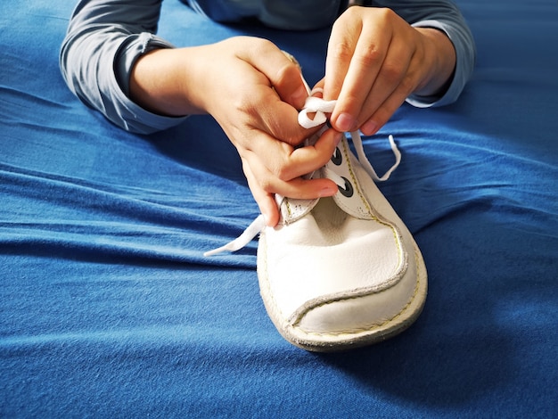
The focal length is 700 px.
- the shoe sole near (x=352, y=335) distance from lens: 12 in
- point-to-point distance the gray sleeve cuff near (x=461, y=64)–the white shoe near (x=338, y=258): 7 in
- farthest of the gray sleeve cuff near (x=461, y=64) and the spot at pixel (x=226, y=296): The gray sleeve cuff near (x=461, y=64)
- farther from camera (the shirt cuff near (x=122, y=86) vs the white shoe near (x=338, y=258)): The shirt cuff
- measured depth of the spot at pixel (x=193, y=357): 12 in
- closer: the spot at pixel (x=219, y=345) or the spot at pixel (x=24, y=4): The spot at pixel (x=219, y=345)
